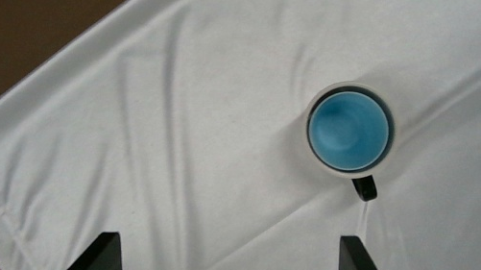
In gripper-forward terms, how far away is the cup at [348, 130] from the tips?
21.3 centimeters
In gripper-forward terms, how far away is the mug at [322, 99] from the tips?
21.1 centimeters
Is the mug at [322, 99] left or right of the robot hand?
right
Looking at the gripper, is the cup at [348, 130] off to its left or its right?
right
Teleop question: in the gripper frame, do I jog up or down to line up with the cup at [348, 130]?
up
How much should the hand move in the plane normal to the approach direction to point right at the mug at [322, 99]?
right 7.7 centimeters, then up 5.6 centimeters
